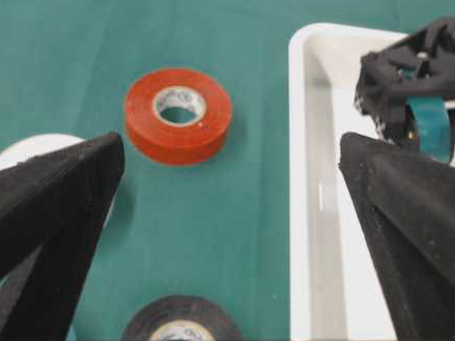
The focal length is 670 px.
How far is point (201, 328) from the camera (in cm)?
35.7
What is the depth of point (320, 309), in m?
0.391
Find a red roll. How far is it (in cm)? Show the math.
Location: (173, 143)
Edge pixels: (125, 116), (231, 116)
Size in the image = 231 - 125 = 106 px
Real size ≈ 7.0 cm
Depth = focal length * real size / size in the image = 670 * 7.0 / 106 = 44.2 cm
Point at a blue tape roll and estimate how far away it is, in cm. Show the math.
Location: (429, 109)
Edge pixels: (417, 133), (450, 124)
Size in the image = sqrt((450 - 417)^2 + (133 - 124)^2) = 34 px
Real size ≈ 1.6 cm
Depth = focal length * real size / size in the image = 670 * 1.6 / 34 = 31.5 cm
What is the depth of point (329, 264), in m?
0.411
